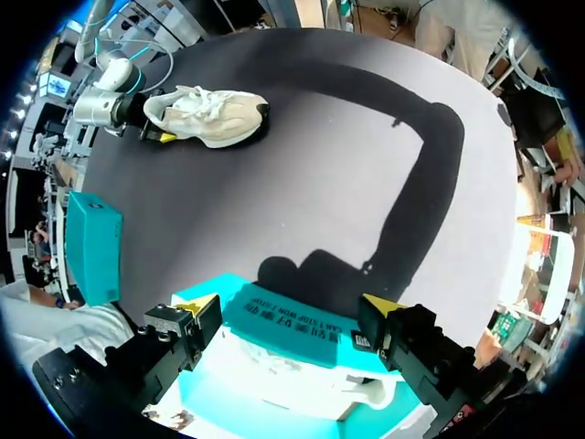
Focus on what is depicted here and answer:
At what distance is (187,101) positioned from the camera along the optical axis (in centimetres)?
27.5

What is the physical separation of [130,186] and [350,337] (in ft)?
2.105

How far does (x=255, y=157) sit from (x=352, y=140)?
17.2cm

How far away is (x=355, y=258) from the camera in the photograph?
0.291 m

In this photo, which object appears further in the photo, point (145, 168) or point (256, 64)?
point (145, 168)

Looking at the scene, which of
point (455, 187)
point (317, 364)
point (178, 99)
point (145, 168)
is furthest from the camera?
point (145, 168)

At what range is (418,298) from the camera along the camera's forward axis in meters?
0.264

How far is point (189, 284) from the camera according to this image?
1.165 ft

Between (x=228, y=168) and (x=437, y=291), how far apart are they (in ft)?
1.470

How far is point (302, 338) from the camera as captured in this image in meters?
0.200

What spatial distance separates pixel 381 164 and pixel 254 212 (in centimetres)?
23.0

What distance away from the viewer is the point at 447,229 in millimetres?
256

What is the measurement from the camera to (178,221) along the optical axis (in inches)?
14.30

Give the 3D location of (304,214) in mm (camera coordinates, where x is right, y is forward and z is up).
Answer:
(22, 309, 15)

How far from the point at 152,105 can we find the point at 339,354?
1.797 ft

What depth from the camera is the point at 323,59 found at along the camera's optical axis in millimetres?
305

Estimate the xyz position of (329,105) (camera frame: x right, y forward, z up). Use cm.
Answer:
(7.1, 30.2, 21.7)

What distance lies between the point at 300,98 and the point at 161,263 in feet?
1.536

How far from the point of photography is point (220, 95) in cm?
25.9

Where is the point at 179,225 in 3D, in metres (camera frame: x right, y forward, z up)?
(-0.236, 0.362, -0.003)

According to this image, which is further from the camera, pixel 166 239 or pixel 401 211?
pixel 166 239

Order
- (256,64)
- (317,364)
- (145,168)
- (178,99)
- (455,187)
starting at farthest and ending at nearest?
1. (145,168)
2. (256,64)
3. (178,99)
4. (455,187)
5. (317,364)

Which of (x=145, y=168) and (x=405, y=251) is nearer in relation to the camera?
(x=405, y=251)
